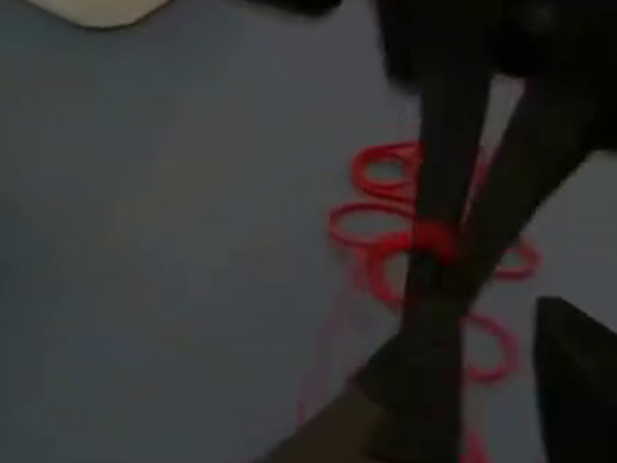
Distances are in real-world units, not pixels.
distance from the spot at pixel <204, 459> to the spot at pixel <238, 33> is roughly 25.4 cm
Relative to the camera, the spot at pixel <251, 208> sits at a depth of 33.0 cm.
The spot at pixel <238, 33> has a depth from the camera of 41.7 cm.
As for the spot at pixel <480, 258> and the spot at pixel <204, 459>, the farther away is the spot at pixel <204, 459>.
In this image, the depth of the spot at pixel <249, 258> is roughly 31.1 cm.
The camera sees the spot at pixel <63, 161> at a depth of 34.6 cm.
